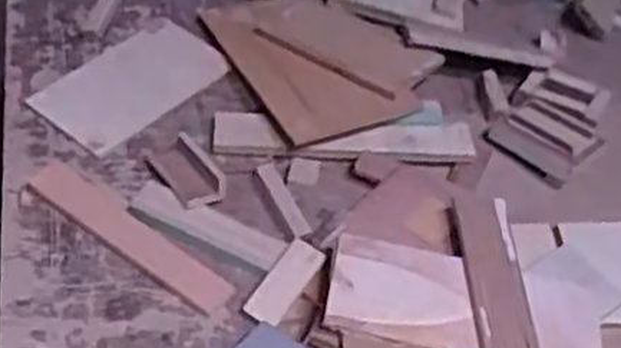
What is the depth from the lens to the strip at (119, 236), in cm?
77.1
